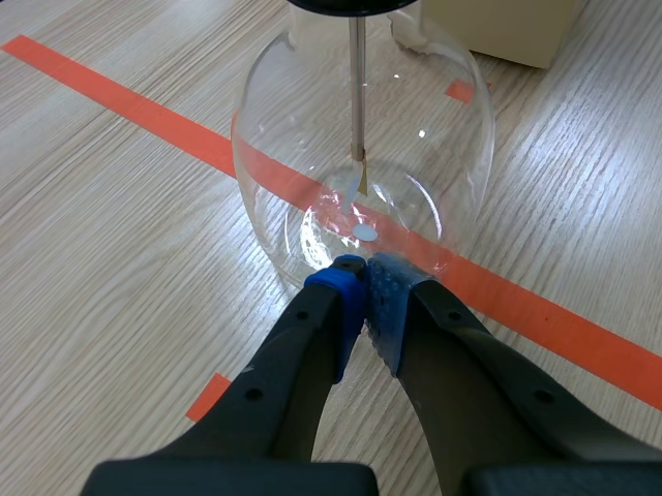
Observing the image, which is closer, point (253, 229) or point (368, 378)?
point (368, 378)

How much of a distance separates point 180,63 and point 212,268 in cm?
16.6

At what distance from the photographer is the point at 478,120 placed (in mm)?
226

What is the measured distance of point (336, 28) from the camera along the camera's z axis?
9.9cm

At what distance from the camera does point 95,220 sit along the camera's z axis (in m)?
0.217

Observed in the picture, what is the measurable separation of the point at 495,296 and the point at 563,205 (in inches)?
2.40

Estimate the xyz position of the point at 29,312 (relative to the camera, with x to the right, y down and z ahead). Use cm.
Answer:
(-14.7, 2.7, 19.4)

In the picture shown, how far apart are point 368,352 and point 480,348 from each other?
9.4 cm

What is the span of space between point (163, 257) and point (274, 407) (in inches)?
6.20

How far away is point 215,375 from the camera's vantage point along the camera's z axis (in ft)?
0.559

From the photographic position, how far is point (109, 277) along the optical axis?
0.653 feet

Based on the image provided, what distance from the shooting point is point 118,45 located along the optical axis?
294 millimetres

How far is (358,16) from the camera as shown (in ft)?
0.295

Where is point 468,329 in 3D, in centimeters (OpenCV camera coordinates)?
(2.8, 1.5, 8.5)

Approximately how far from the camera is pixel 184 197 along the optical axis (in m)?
0.219

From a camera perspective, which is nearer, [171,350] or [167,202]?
[171,350]

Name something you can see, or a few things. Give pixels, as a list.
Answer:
- inner rod [357, 84]

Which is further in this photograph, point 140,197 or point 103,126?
point 103,126
